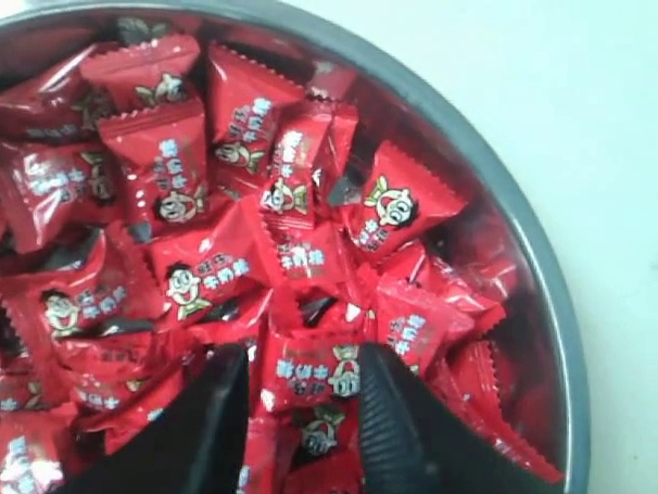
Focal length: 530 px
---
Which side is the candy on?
left
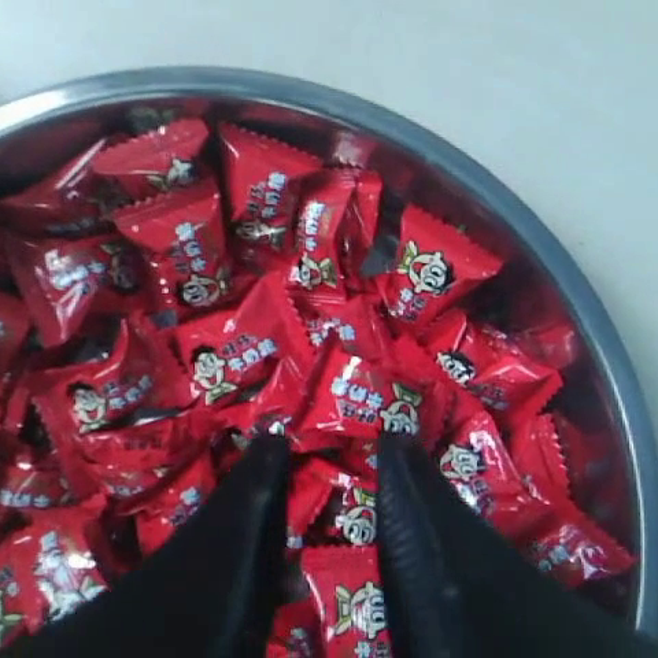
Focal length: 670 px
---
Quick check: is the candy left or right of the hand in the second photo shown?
right
